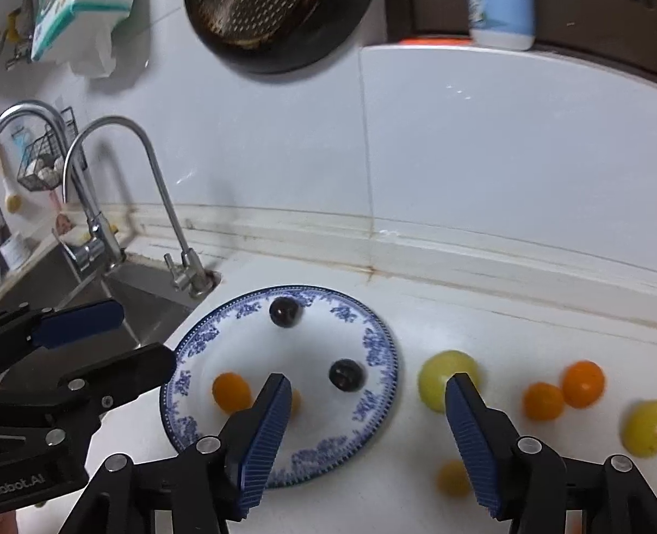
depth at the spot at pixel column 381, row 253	37 cm
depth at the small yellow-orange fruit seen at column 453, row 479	17 cm
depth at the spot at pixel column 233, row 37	26 cm
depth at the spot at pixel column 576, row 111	20 cm
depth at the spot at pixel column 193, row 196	49 cm
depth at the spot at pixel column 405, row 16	27 cm
